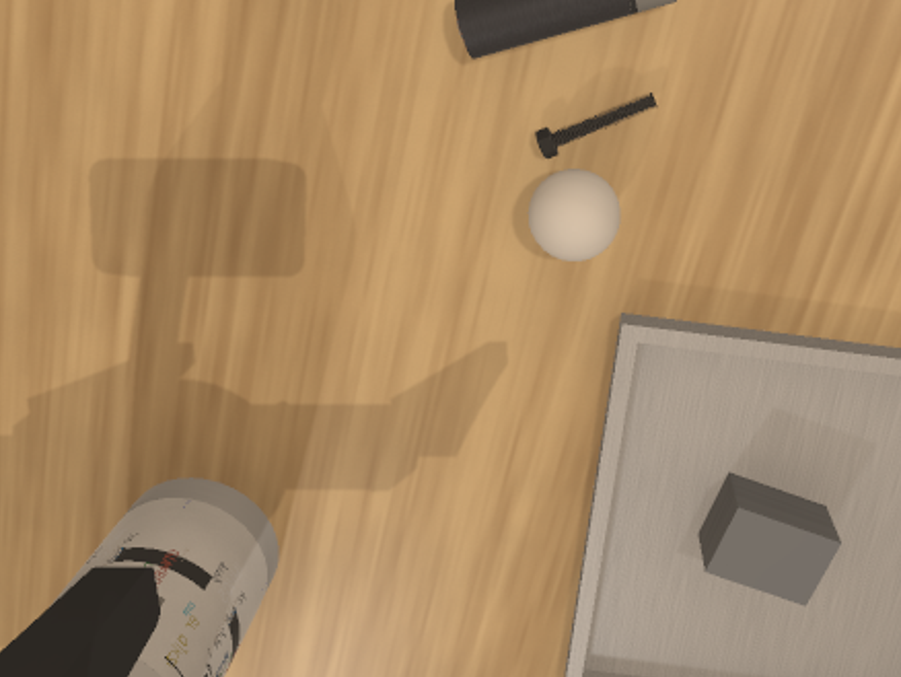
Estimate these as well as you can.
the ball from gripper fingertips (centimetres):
20
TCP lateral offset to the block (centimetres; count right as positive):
8
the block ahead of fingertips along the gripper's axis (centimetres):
21
